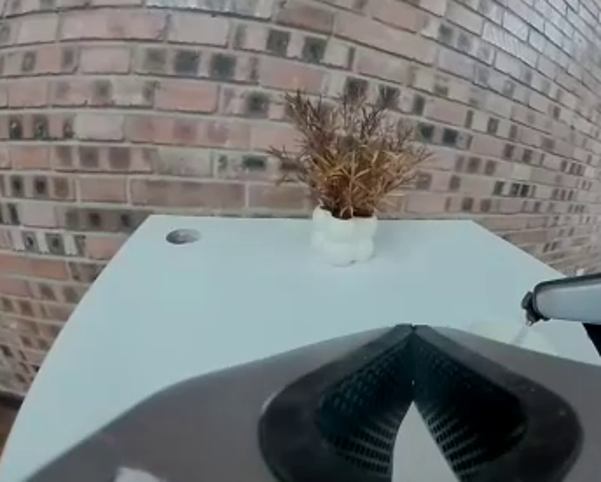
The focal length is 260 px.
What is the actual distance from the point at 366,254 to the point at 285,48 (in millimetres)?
407

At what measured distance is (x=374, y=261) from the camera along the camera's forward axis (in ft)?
1.457

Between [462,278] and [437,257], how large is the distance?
0.077 meters

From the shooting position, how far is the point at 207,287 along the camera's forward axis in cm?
36.9

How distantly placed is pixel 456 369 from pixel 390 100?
562 mm

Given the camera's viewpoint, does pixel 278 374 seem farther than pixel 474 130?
No

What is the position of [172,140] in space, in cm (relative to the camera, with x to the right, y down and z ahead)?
(-25.0, -17.6, 49.3)

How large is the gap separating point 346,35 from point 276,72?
0.156 meters

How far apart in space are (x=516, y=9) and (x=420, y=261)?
0.742 metres

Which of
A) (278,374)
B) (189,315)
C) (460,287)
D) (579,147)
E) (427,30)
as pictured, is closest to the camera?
(278,374)

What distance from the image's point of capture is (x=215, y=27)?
0.408 m

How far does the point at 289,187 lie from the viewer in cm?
55.8

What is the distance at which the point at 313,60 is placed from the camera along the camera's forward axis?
1.469 feet

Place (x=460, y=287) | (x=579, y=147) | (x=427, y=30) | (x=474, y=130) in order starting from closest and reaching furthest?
(x=460, y=287), (x=427, y=30), (x=474, y=130), (x=579, y=147)

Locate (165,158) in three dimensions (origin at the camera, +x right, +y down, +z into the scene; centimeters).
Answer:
(-26.4, -14.6, 50.5)

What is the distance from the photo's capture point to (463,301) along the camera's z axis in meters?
0.340

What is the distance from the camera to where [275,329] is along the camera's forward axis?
1.015 feet

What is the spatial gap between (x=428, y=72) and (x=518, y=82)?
1.038ft

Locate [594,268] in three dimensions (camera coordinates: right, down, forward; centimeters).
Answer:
(179.7, 26.0, 98.4)

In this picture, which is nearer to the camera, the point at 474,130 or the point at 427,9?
the point at 427,9

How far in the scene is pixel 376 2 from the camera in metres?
0.394

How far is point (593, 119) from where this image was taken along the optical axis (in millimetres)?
533
